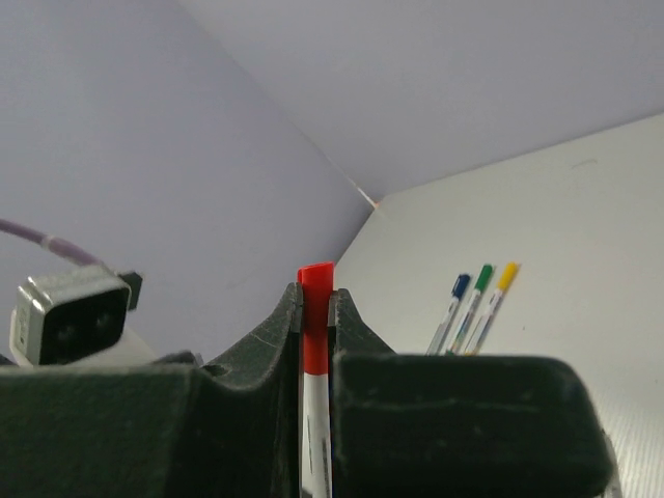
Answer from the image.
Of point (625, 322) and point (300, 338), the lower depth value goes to point (300, 338).
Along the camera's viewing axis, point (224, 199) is 85.6 cm out.
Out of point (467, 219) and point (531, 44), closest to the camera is point (531, 44).
